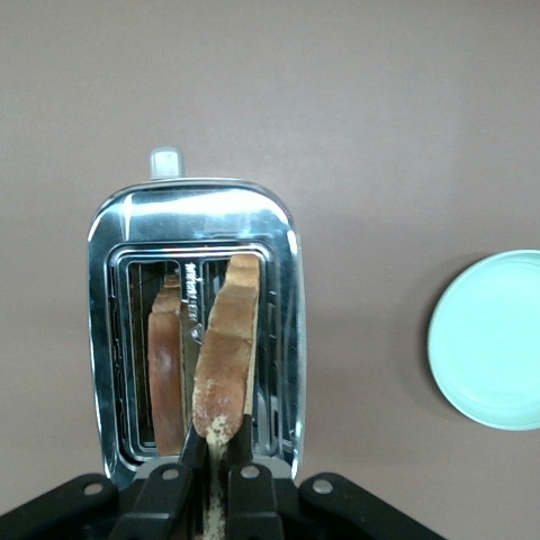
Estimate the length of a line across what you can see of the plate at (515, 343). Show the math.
Real span ≈ 19.9 cm
Edges: (515, 251), (515, 429)
Span in the image = 429 − 251 = 178 px
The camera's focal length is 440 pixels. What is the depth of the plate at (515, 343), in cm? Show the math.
Depth = focal length × real span ÷ span in the image = 440 × 19.9 ÷ 178 = 49.2 cm
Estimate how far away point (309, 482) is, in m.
0.112
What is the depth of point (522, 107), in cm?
45.8
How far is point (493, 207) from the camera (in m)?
0.471
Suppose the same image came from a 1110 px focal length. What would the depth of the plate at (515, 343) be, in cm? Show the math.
Depth = focal length × real span ÷ span in the image = 1110 × 19.9 ÷ 178 = 124.1 cm
